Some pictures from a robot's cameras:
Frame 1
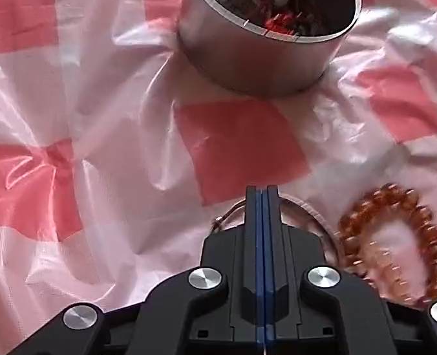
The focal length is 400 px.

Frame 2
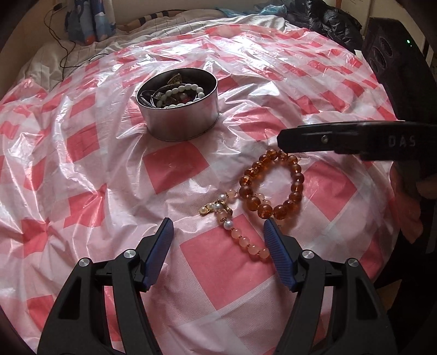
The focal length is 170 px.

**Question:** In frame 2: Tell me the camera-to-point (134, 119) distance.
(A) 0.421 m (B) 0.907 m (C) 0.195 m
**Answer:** (C)

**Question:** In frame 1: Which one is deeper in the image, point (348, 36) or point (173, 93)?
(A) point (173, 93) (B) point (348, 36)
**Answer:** (B)

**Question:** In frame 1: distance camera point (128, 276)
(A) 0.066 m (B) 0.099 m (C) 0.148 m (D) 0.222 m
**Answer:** (C)

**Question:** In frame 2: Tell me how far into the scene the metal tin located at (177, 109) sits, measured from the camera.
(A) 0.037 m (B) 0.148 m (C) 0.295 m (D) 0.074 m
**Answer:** (B)

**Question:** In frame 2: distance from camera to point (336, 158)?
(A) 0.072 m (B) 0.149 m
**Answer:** (B)

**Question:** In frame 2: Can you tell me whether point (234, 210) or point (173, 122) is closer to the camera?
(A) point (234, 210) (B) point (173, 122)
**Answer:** (A)

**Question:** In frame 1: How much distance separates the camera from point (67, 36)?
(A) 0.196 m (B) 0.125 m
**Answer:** (A)

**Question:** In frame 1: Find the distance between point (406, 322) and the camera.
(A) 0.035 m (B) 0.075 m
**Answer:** (B)

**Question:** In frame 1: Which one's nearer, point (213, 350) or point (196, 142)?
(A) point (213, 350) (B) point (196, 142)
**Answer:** (A)

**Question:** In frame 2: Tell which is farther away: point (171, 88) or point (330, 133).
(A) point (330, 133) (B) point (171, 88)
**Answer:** (B)

